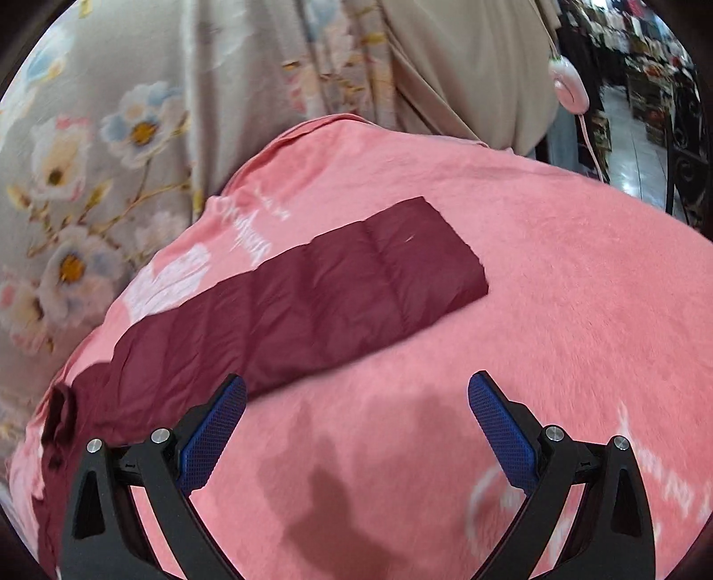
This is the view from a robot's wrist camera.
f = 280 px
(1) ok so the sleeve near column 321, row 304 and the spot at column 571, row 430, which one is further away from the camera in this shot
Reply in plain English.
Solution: Given the sleeve near column 321, row 304 and the spot at column 571, row 430, the farther one from the lens is the sleeve near column 321, row 304.
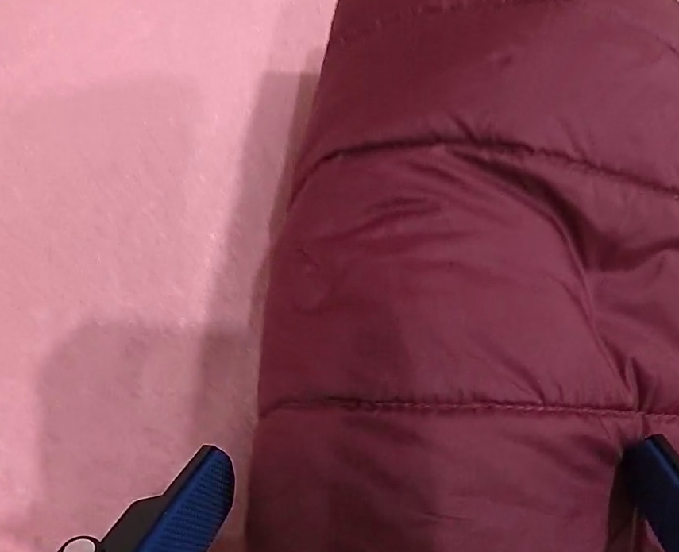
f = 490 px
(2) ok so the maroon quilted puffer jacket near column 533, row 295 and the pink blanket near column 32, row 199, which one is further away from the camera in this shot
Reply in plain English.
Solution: Given the maroon quilted puffer jacket near column 533, row 295 and the pink blanket near column 32, row 199, the farther one from the lens is the pink blanket.
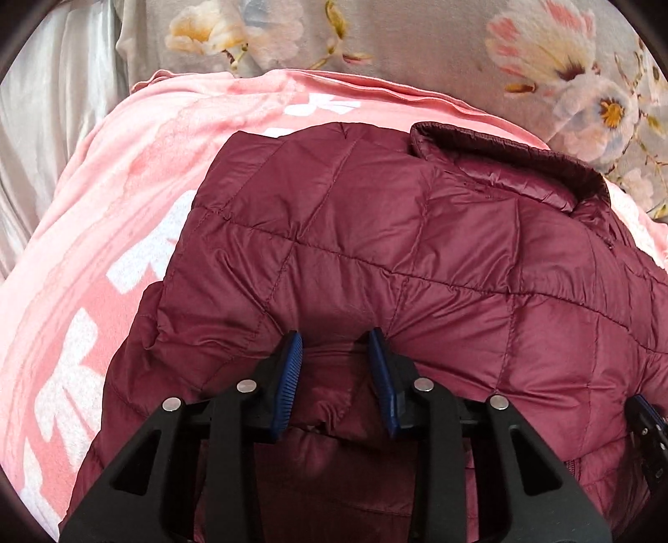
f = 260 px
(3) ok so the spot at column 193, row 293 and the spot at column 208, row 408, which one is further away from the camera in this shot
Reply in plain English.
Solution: Given the spot at column 193, row 293 and the spot at column 208, row 408, the farther one from the lens is the spot at column 193, row 293.
